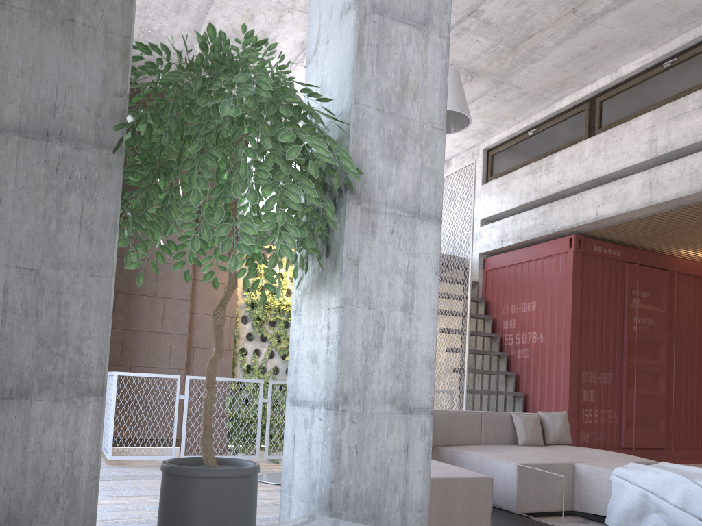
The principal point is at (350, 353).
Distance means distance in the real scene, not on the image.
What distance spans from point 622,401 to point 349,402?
7.44 meters

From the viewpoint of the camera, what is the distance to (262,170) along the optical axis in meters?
1.85

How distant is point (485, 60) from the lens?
7491 mm

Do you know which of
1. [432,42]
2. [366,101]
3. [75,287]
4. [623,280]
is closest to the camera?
[75,287]

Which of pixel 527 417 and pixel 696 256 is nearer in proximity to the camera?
pixel 527 417

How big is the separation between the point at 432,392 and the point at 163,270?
7.13 meters

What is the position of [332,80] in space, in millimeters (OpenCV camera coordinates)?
(-70, -1051, 2312)

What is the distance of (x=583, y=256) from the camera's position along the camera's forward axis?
26.9 ft

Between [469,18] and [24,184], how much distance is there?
6358mm

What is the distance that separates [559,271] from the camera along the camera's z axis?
833 centimetres

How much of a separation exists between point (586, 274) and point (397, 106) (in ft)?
22.1

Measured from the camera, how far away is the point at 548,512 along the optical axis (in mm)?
4872

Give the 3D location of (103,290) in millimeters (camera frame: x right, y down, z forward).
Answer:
(-720, -185, 1751)

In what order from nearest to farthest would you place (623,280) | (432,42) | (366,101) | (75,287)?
1. (75,287)
2. (366,101)
3. (432,42)
4. (623,280)

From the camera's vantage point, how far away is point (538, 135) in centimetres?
885

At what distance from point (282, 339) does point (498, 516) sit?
568 cm

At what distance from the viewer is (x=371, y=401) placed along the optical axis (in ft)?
7.00

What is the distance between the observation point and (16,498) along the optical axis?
1.64 metres

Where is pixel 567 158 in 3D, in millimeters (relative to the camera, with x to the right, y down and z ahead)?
(2945, -2648, 8160)

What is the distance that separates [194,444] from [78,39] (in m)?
7.59

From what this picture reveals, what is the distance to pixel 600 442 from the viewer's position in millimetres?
8245

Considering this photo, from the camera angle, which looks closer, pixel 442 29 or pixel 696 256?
pixel 442 29

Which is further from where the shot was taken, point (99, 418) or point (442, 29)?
point (442, 29)
